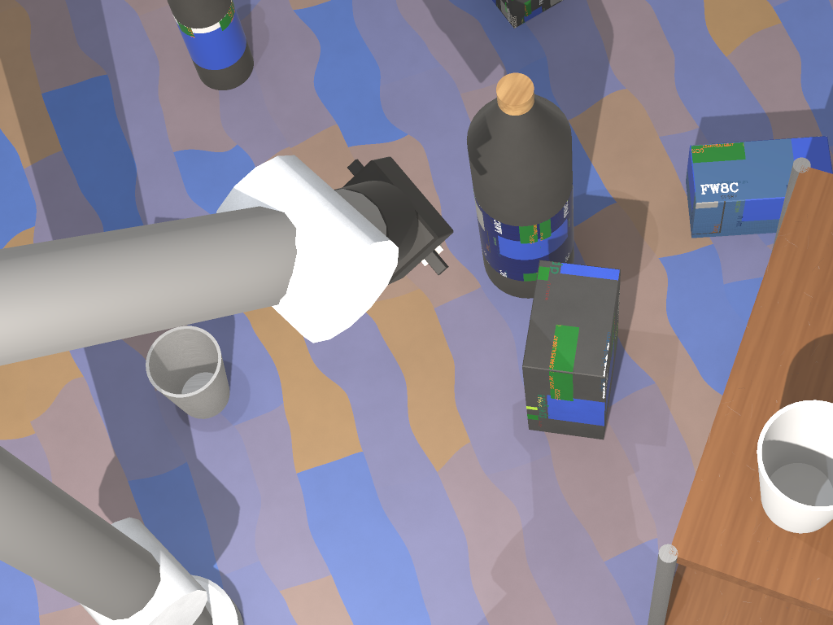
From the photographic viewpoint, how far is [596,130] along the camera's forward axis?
5.228ft

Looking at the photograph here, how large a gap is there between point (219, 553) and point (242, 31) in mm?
529

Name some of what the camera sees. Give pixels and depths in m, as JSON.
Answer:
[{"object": "cup", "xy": [189, 371], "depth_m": 1.517}, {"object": "box", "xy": [745, 183], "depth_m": 1.472}]

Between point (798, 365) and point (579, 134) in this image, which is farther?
point (579, 134)

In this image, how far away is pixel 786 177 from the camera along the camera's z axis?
1.470m

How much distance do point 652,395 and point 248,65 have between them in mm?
542

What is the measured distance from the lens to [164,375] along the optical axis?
4.858ft

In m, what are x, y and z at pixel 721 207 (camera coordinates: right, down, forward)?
(0.284, -0.098, 1.477)

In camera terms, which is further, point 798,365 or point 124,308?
point 798,365

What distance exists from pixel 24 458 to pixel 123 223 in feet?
0.847

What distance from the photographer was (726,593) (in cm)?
138.0

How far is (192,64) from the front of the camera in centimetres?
167.3

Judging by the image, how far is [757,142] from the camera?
1488 millimetres

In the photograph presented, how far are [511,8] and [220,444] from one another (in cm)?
53.1

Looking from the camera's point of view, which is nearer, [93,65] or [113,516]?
[113,516]

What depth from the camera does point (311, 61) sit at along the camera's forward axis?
1.660 m

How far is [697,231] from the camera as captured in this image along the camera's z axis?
4.995 ft

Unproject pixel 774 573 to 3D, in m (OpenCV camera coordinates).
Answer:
(0.248, 0.181, 1.103)
